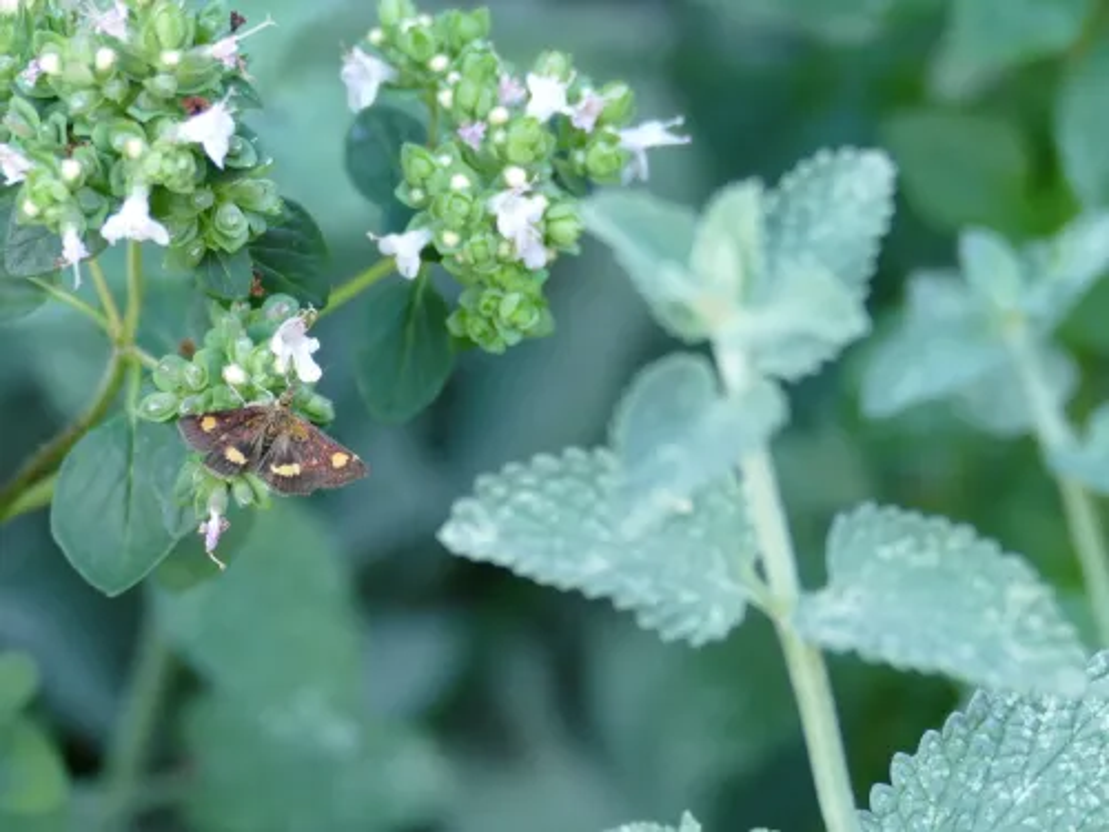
Q1. What is the depth value of the white flower at pixel [522, 225]? (in inches)
A1. About 8.7 inches

Q2. Let me know the depth of pixel [584, 114]. (in inches)
A2. About 9.0 inches

Q3. Tell me the distance from the viewpoint to the flower cluster at pixel [231, 384]. (in inches)
A3. About 8.4 inches

Q4. i need the depth for the oval green leaf at pixel [118, 502]
(in inches)
A4. About 8.9 inches

Q5. Could you check if pixel [526, 211] is closer to the camera than 13 inches? (Y/N)
A5. Y

Q6. What depth does the camera see pixel [673, 300] at? (in inches)
A6. About 8.0 inches

